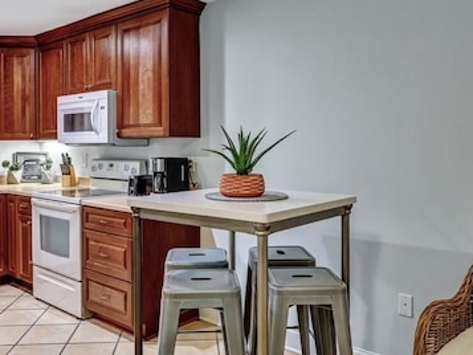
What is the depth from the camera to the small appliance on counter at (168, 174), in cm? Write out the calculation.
Edges: (151, 174), (191, 174)
Real span across the view ≈ 28.4 cm
Apparent span = 191 - 151 = 40 px
Focal length ≈ 470 px
Distance from the camera = focal length · real span / apparent span = 470 · 28.4 / 40 = 333.7 cm
